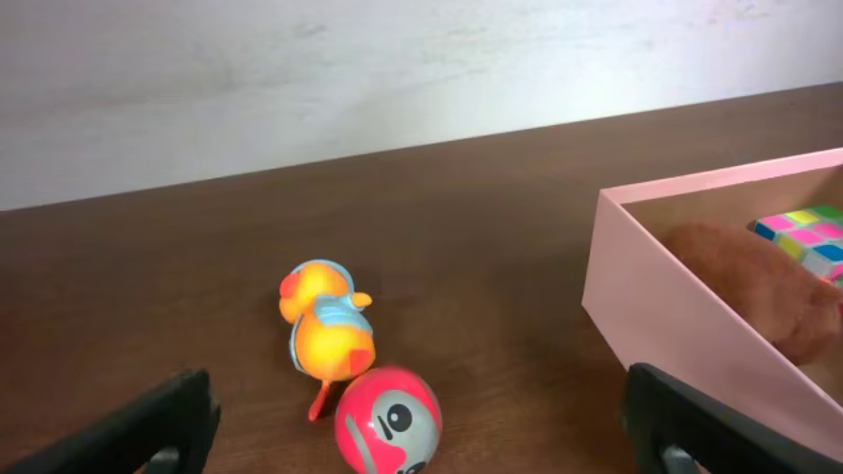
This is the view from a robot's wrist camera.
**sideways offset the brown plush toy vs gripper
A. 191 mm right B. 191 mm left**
A

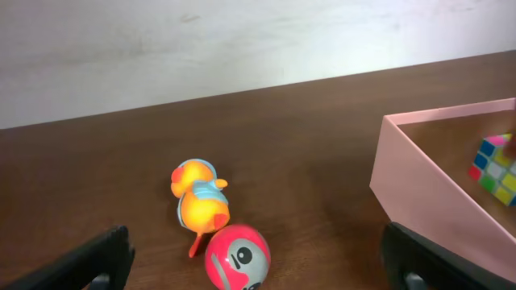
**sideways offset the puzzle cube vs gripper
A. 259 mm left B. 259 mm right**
B

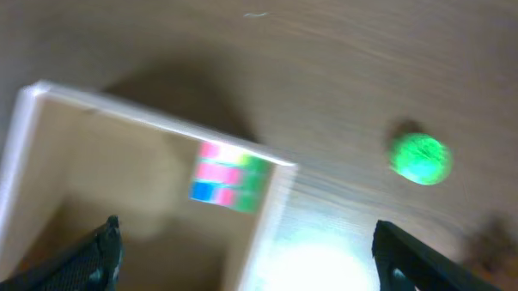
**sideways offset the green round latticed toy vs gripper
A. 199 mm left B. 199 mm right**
B

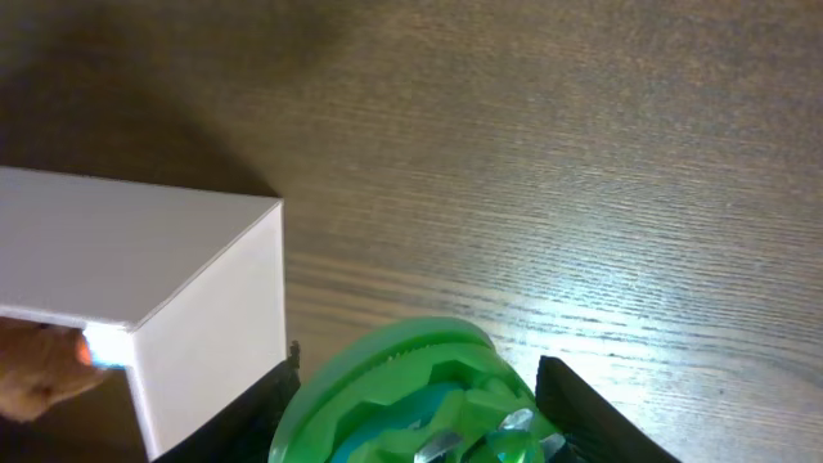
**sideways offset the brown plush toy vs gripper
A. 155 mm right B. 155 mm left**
B

